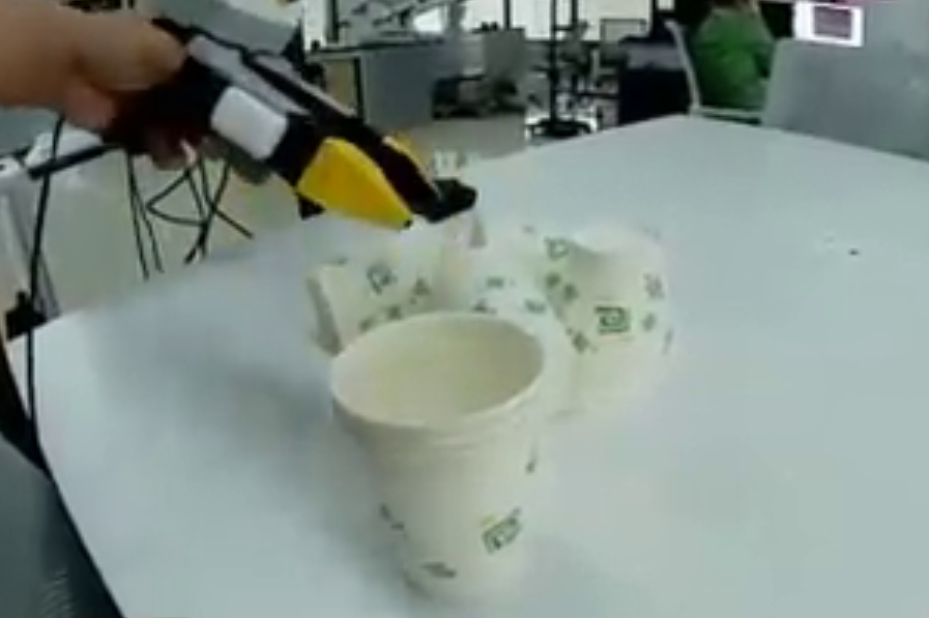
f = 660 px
Question: With the gripper opened to 3 centimeters, will the lone cup at (x=445, y=448) fit between the fingers?
Answer: No

